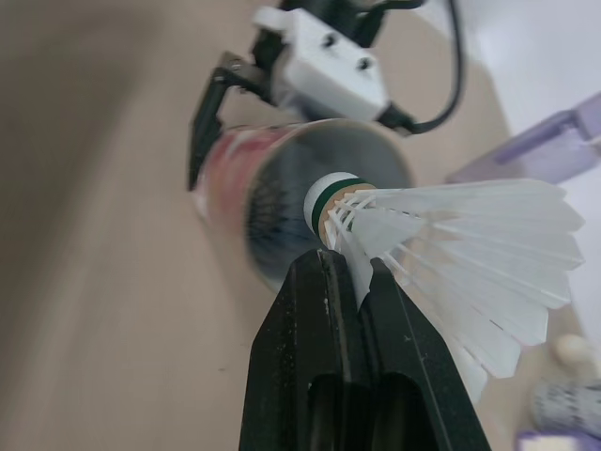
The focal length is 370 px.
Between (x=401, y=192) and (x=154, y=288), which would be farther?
(x=154, y=288)

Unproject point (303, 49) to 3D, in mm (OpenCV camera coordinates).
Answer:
(1, -70, 146)

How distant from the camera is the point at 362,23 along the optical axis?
0.200 meters

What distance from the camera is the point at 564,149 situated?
35.6 cm

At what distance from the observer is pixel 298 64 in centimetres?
14.3

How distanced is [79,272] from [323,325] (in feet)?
0.577

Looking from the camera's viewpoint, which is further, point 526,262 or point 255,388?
point 526,262

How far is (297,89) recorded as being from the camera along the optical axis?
0.494 ft

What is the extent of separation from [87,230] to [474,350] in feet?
0.647

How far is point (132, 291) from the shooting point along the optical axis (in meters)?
0.203

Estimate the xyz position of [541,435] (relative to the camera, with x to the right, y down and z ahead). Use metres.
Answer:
(0.212, 0.185, 0.323)

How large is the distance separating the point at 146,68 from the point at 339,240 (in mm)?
246

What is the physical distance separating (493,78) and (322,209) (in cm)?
73.9

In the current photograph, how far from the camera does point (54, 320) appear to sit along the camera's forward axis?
17.7cm

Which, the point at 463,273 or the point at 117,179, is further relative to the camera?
the point at 117,179

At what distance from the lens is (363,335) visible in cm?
6.4

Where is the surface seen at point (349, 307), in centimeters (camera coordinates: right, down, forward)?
(0.9, 1.5, 6.8)

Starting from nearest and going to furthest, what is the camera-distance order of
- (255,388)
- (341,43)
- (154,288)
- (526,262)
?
1. (255,388)
2. (526,262)
3. (341,43)
4. (154,288)

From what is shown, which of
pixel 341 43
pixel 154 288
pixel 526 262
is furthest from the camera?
pixel 154 288

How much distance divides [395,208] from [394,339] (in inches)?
1.67

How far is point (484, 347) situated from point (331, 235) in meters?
0.049

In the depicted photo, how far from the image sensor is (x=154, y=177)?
23.8 centimetres

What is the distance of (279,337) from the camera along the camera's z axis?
6.5cm
